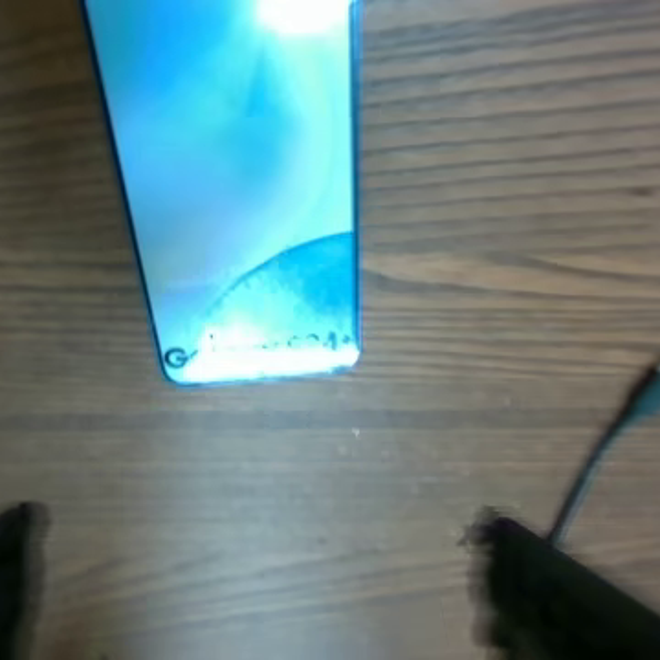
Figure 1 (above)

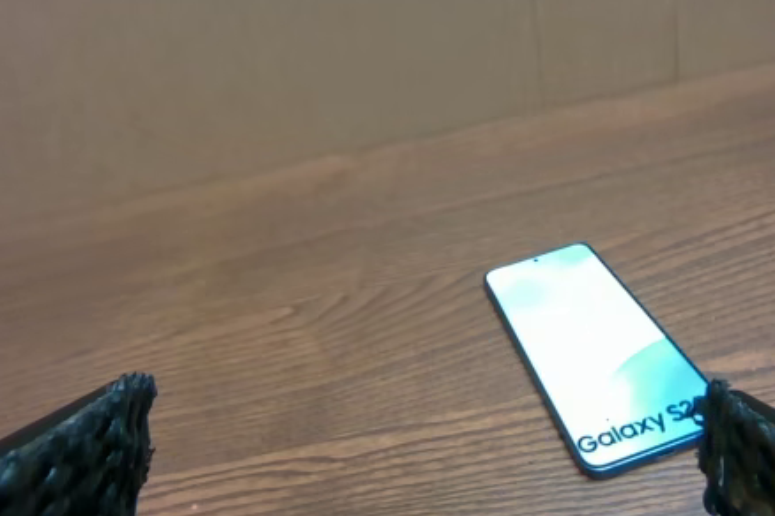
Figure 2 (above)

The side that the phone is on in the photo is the right.
